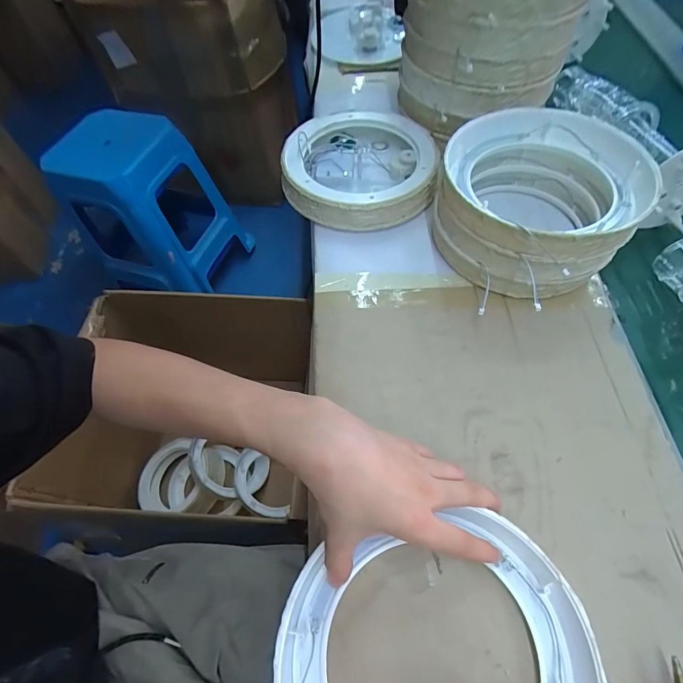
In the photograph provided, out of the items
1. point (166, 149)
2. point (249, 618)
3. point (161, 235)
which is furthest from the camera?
point (161, 235)

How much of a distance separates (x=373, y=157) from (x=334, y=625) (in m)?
0.544

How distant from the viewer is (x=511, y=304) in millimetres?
428

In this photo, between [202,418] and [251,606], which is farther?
[251,606]

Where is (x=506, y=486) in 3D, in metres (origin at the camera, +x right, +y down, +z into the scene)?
(0.148, 0.131, 0.325)

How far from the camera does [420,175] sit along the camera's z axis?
49.7cm

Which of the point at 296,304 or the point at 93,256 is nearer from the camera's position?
the point at 296,304

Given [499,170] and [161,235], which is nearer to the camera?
[499,170]

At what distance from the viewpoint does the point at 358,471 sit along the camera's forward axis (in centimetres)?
23.0

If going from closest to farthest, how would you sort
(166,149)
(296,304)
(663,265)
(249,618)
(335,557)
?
1. (335,557)
2. (249,618)
3. (663,265)
4. (296,304)
5. (166,149)

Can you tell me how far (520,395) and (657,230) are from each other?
32.9 cm

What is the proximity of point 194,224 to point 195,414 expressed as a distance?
155.9 cm

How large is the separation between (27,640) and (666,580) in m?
0.513

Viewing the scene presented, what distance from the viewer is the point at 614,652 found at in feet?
0.838

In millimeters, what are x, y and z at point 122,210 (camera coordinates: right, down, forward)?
(-622, -367, 1135)

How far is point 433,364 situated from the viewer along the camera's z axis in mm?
393

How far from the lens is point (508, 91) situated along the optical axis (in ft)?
1.554

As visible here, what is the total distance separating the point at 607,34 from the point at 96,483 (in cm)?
147.4

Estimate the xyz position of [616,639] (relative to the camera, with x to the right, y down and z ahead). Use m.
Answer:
(0.207, 0.224, 0.260)

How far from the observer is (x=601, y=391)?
1.191 ft

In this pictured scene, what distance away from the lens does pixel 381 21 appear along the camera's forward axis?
0.738 metres

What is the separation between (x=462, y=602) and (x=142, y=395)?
11.67 inches

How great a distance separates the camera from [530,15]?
0.414 meters
